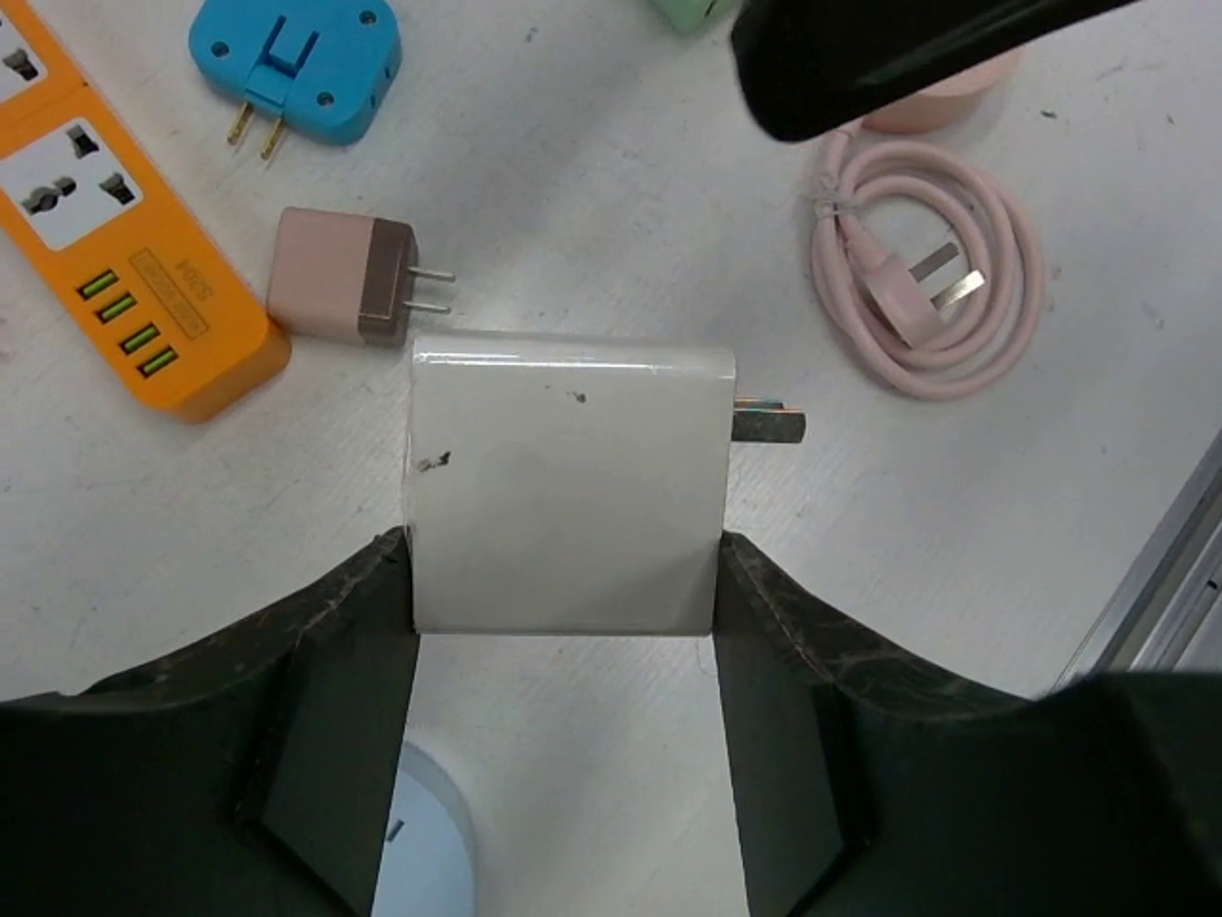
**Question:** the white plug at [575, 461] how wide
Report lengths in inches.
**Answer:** 2.2 inches.

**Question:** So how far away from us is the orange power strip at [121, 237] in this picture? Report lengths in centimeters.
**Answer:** 24.1 centimeters.

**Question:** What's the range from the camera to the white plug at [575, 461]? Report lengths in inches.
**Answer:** 5.1 inches.

